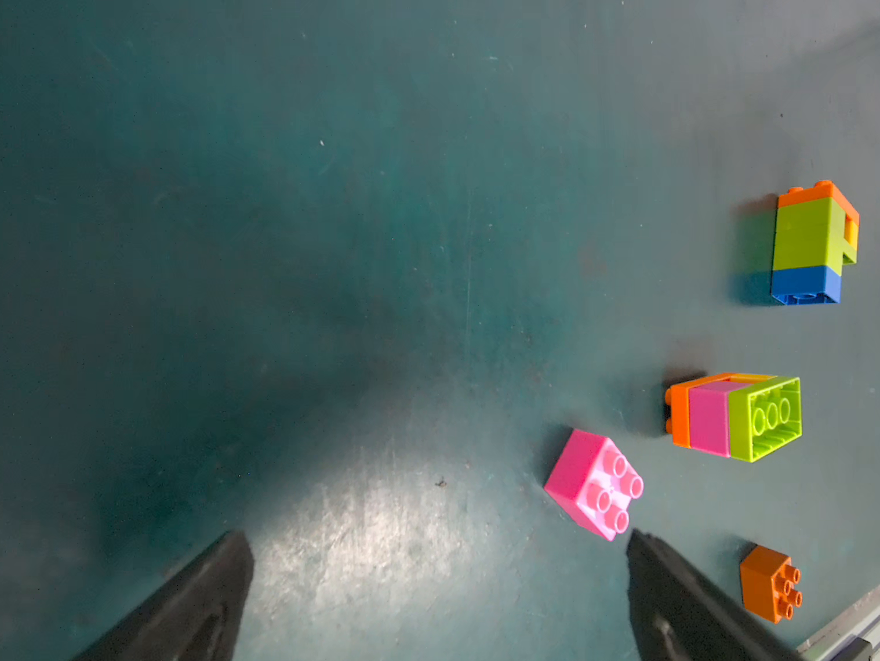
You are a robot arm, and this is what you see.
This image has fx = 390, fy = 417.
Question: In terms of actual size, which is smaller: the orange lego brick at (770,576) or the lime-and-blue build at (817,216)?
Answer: the orange lego brick

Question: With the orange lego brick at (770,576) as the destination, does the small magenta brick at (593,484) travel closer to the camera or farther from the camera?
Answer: farther

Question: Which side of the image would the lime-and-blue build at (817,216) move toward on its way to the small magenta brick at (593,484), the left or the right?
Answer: left

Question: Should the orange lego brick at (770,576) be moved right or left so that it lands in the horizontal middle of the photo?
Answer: left

